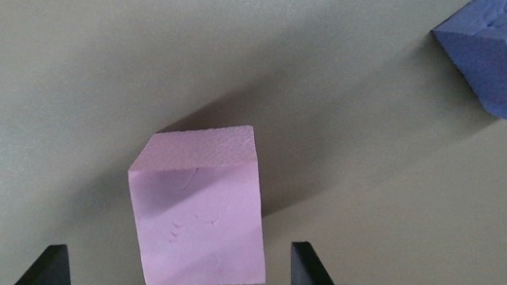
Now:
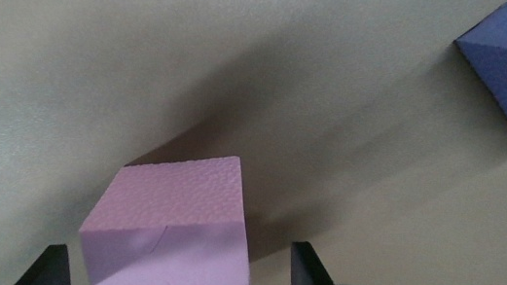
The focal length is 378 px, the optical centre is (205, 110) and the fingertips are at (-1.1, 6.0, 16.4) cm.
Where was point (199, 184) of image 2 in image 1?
[220, 143]
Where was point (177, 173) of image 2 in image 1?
[201, 137]
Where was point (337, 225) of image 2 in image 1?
[333, 186]
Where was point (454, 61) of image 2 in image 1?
[431, 47]
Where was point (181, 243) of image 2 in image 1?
[207, 183]
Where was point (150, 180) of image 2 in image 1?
[179, 141]
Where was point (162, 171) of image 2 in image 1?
[189, 136]
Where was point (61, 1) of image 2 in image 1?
out of view
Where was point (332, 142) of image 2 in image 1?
[330, 115]
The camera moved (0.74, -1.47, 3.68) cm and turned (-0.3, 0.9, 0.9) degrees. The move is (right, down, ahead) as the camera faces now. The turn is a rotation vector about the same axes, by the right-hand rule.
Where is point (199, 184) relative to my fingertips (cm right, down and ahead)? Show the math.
Same point in image 1: (220, 143)
Lens distortion: small
Without the rotation = (220, 143) rotated by (0.3, -0.9, -0.9) degrees = (215, 141)
Shift in y = 141 - 184 = -43 px
Pixels from centre = 141 - 110 = 31 px
Depth = (focal length × move down - pixels from centre × move ahead) / shift = (378 × (-1.47) - 31 × 3.68) / (-43) = (-555.66 - 114.08) / (-43) = -669.74 / (-43) = 15.6 cm
Right of the camera = (x - centre x) × depth / focal length = (199 - 205) × 15.6 / 378 = -0.2 cm
Down from the camera = (y - centre y) × depth / focal length = (184 - 110) × 15.6 / 378 = 3.1 cm
Offset = (right, down, depth) - fingertips = (-0.2, 3.1, 15.6) - (-1.1, 6.0, 16.4) = (0.9, -2.9, -0.8) cm
Would the fingertips close on that exact spot? no
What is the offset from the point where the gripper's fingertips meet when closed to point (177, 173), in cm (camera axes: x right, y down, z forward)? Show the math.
Same point in image 1: (201, 137)
Lens distortion: small
Without the rotation = (201, 137) rotated by (0.3, -0.9, -0.9) degrees = (195, 135)
Shift in y = 135 - 173 = -38 px
Pixels from centre = 135 - 110 = 25 px
Depth = (focal length × move down - pixels from centre × move ahead) / shift = (378 × (-1.47) - 25 × 3.68) / (-38) = (-555.66 - 92) / (-38) = -647.66 / (-38) = 17.0 cm
Right of the camera = (x - centre x) × depth / focal length = (177 - 205) × 17.0 / 378 = -1.3 cm
Down from the camera = (y - centre y) × depth / focal length = (173 - 110) × 17.0 / 378 = 2.8 cm
Offset = (right, down, depth) - fingertips = (-1.3, 2.8, 17.0) - (-1.1, 6.0, 16.4) = (-0.2, -3.2, 0.6) cm
Would the fingertips close on that exact spot? no
